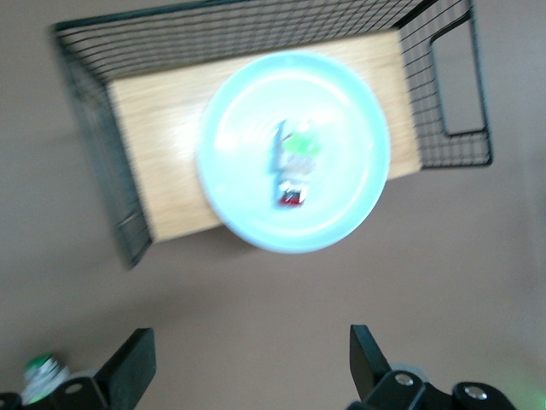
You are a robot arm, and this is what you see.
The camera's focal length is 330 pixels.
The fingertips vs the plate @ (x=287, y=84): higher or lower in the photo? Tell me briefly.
The fingertips are lower in the photo.
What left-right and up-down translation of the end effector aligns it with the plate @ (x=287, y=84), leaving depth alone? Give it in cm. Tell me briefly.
About 2.1 cm to the right and 16.5 cm up.
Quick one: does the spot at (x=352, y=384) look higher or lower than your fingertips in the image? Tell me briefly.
The spot at (x=352, y=384) is lower in the image.
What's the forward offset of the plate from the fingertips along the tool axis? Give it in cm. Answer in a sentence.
The plate is 16.3 cm ahead.
